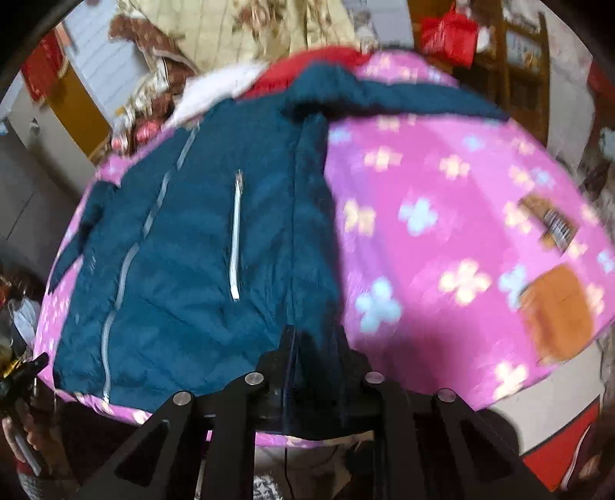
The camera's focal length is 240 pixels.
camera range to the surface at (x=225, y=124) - 438mm
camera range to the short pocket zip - 247mm
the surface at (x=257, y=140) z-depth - 344mm
